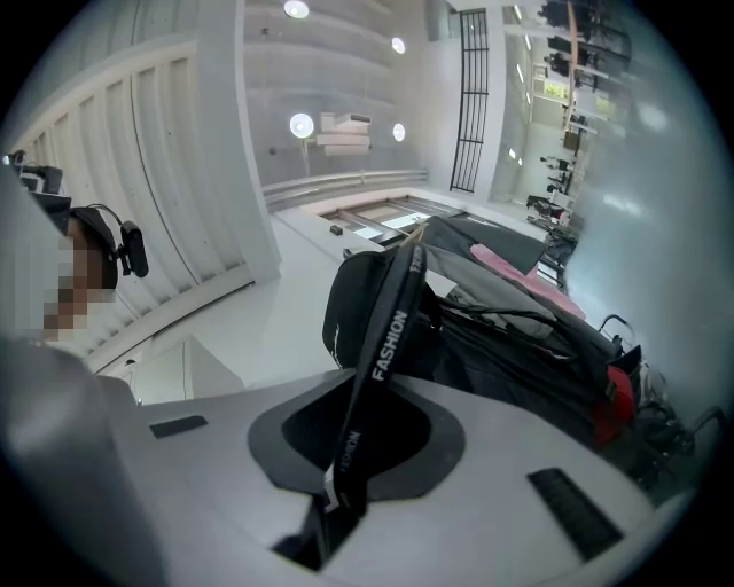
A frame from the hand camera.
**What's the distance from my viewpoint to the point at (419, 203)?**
4.64 meters.

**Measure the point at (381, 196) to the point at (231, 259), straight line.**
4.30 meters.

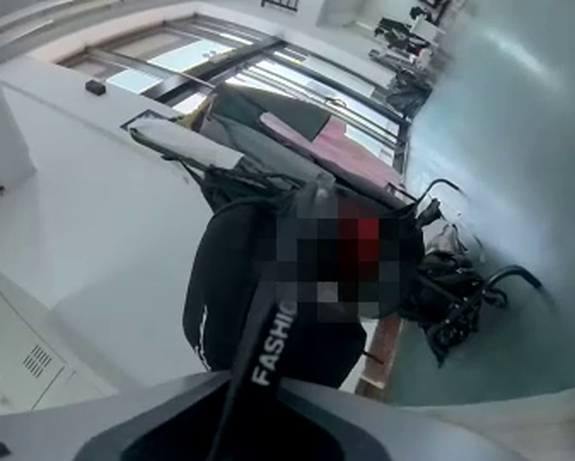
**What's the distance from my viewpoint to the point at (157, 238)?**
1.22 meters.

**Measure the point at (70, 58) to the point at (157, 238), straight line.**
3.61 meters.

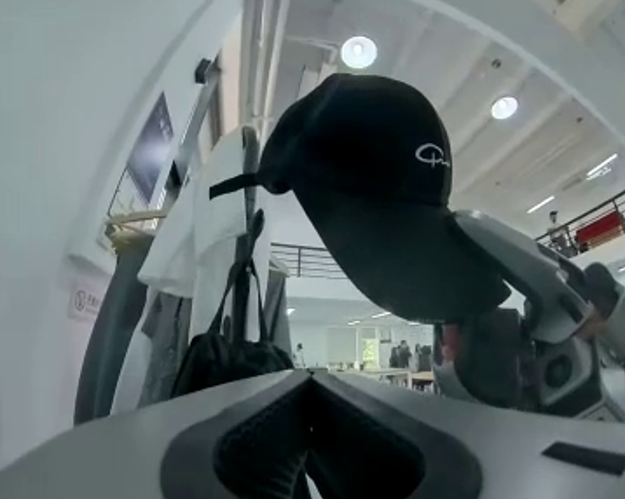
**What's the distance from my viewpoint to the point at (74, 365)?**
0.63 meters.

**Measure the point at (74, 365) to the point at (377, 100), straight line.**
1.05 meters.

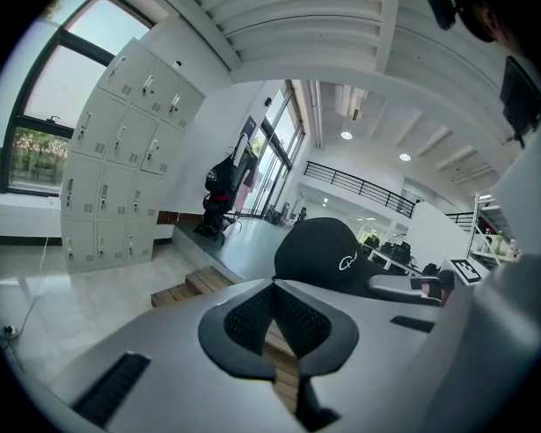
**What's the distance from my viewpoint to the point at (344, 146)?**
6.03 meters.

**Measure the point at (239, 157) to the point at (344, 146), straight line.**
6.75 meters.

